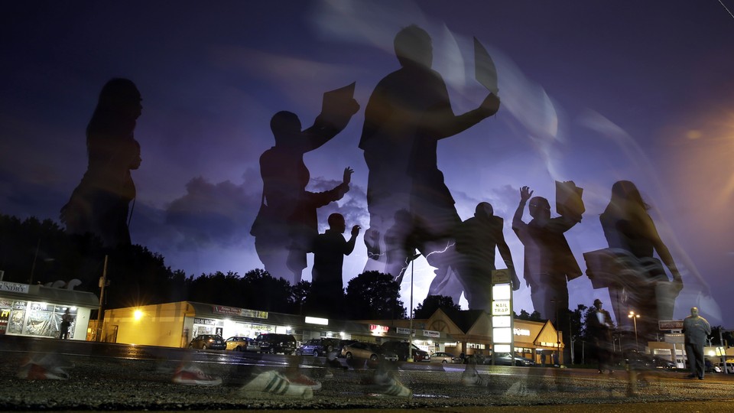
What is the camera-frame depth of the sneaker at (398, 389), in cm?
321.9
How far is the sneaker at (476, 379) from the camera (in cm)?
474.2
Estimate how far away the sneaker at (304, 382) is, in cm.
298.0
